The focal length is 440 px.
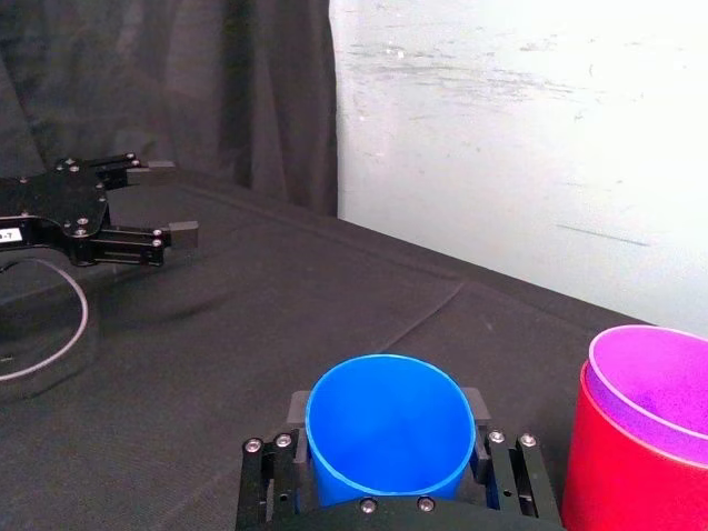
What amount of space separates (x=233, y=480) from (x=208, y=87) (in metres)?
0.691

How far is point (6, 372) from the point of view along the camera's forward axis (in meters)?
0.296

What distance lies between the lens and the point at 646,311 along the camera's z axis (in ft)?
2.010

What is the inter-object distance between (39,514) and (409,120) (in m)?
0.714

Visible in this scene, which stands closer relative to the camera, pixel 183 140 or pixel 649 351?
pixel 649 351

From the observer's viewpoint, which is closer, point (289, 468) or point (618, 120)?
point (289, 468)

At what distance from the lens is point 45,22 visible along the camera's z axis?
600mm

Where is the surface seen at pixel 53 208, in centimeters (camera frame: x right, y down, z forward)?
(-18.5, -3.5, 26.9)

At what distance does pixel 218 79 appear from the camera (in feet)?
2.452

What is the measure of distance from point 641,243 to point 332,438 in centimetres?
58.1

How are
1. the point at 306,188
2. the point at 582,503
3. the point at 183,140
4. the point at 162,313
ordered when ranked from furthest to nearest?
the point at 306,188, the point at 183,140, the point at 162,313, the point at 582,503

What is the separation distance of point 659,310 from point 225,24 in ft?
2.609

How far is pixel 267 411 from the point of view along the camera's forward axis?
0.872 feet

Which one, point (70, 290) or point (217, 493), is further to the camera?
point (70, 290)

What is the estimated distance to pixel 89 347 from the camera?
12.65 inches

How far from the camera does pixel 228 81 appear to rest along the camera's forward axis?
29.74 inches

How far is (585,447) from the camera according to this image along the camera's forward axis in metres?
0.173

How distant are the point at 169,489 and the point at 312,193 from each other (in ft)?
2.274

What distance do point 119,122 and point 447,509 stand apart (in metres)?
0.773

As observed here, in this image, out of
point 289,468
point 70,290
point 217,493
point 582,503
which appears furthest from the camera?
point 70,290

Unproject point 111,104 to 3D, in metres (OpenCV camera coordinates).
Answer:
(-0.380, -0.252, 0.689)

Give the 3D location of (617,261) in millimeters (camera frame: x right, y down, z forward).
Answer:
(375, -6, 617)

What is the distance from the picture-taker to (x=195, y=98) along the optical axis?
0.745m
